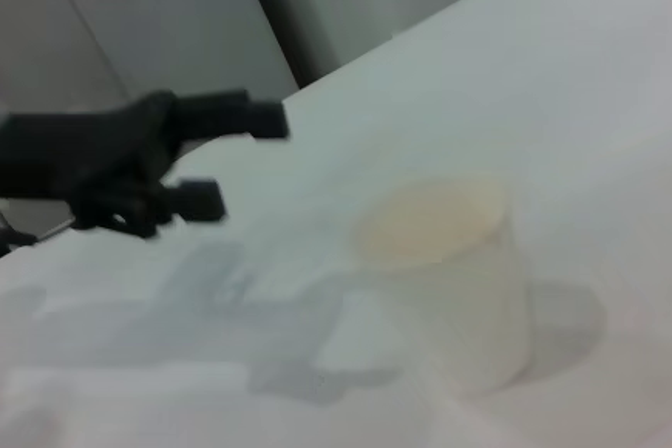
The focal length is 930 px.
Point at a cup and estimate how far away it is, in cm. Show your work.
Position in the image: (473, 305)
Edges: (423, 181), (467, 394)
Size in the image = √((467 - 423)² + (394 - 181)²) = 217 px
True size ≈ 10.0 cm
Distance = focal length · true size / size in the image = 930 · 10.0 / 217 = 42.9 cm
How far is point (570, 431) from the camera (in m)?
0.39
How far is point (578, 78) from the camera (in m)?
0.66
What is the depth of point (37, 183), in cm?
41.9
